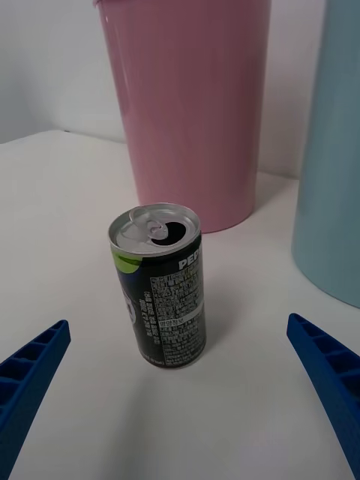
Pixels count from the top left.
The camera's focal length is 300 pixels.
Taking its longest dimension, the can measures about 112mm.
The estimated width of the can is 47mm.
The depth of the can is 161mm.
